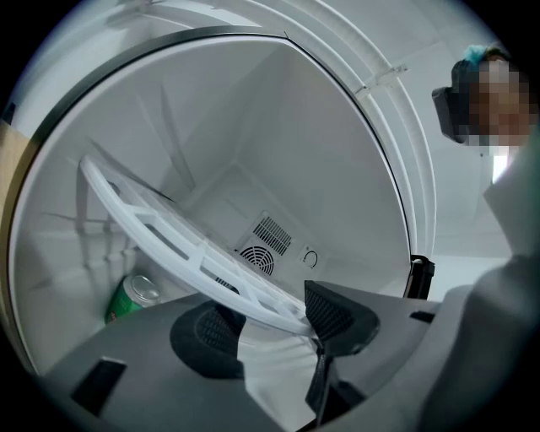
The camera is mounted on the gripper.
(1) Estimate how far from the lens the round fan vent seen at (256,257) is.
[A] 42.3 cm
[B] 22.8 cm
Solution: [B]
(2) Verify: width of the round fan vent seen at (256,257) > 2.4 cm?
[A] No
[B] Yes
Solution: [B]
